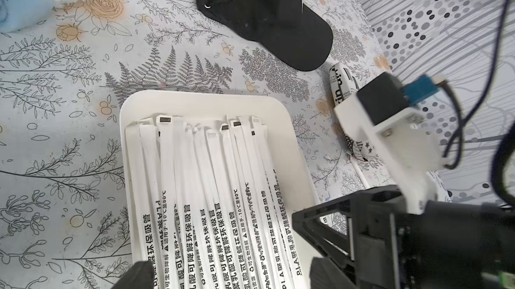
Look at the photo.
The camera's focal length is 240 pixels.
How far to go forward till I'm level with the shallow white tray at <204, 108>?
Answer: approx. 6.8in
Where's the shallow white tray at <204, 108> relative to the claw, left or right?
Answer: left
